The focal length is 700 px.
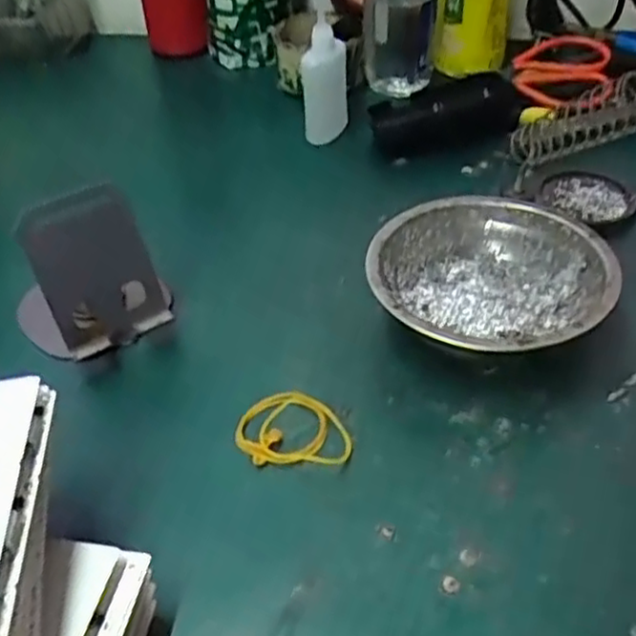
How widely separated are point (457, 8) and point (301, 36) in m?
0.130

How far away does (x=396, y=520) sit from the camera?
30.4 cm

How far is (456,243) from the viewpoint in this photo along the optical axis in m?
0.415

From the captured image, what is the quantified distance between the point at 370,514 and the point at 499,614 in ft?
0.221

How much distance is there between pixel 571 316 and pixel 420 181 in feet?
0.593

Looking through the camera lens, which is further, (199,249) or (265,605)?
(199,249)

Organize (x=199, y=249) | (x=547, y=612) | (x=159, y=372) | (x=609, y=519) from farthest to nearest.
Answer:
(x=199, y=249) > (x=159, y=372) > (x=609, y=519) > (x=547, y=612)

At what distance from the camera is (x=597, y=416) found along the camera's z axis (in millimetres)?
338

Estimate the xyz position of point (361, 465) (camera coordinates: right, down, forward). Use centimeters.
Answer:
(2.1, 7.0, 32.7)

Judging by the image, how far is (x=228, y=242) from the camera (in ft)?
2.018

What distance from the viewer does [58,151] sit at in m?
0.647

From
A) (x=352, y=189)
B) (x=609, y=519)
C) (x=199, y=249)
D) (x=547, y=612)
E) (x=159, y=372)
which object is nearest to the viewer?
(x=547, y=612)

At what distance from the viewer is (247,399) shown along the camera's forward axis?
367 mm

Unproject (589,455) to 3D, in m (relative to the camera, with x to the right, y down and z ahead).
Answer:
(0.126, 0.064, 0.322)

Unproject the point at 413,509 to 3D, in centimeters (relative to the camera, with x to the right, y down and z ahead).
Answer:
(4.3, 8.5, 30.7)

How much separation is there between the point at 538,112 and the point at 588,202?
0.308 feet

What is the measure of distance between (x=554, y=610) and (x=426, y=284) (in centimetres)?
19.2

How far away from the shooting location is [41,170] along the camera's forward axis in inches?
25.69

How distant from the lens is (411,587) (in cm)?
28.1

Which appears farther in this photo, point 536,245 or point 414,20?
point 414,20

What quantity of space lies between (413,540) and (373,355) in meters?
0.109

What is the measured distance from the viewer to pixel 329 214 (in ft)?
1.784

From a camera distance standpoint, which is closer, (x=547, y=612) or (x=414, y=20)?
(x=547, y=612)
